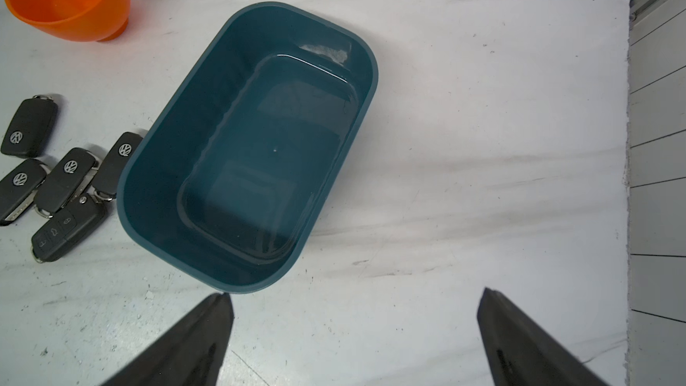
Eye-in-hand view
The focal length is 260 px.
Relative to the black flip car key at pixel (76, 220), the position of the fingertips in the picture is lower.
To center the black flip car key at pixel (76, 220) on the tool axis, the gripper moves 27.4 cm to the left and 7.7 cm down.
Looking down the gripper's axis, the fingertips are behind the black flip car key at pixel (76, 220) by 14.0 cm.
